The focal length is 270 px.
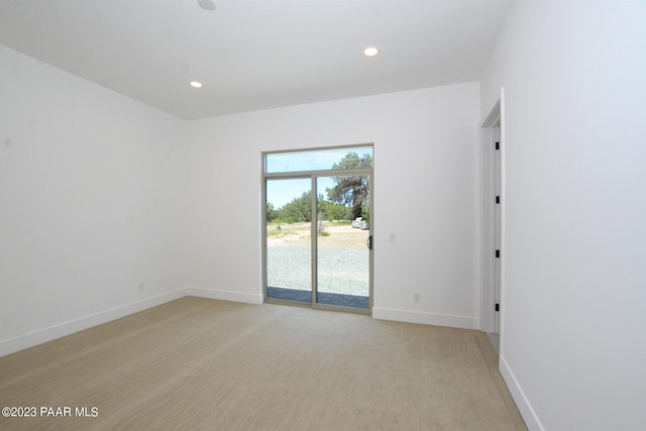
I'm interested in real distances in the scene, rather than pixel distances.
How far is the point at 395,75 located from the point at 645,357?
10.5ft

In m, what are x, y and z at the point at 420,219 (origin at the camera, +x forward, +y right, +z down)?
(3.60, 1.30, 0.05)

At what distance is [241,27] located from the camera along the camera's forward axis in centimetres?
246

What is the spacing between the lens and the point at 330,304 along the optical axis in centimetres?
417

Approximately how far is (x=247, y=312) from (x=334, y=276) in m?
1.41

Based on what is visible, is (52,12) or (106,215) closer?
(52,12)

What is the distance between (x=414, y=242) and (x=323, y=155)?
6.16 feet

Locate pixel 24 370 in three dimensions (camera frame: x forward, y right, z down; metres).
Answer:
(2.46, -2.73, 1.42)

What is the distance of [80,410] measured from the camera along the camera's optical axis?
6.54 feet

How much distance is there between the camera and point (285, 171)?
4434mm

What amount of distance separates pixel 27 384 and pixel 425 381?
3.39 meters

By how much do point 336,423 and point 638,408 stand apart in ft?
5.08

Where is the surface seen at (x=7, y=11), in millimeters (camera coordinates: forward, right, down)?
(2260, -2645, -1709)

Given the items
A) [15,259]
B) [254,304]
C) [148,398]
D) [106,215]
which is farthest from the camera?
[254,304]

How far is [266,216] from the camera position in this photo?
4.57 meters

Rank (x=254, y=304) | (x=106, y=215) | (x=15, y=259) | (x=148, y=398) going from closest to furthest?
1. (x=148, y=398)
2. (x=15, y=259)
3. (x=106, y=215)
4. (x=254, y=304)

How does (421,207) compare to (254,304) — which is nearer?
(421,207)

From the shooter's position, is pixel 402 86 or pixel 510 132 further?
pixel 402 86

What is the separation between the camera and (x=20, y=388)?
7.30 feet

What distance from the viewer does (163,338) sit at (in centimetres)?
315

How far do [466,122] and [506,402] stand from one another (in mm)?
2991

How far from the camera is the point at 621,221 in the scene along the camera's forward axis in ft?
3.44

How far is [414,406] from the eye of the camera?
203 cm
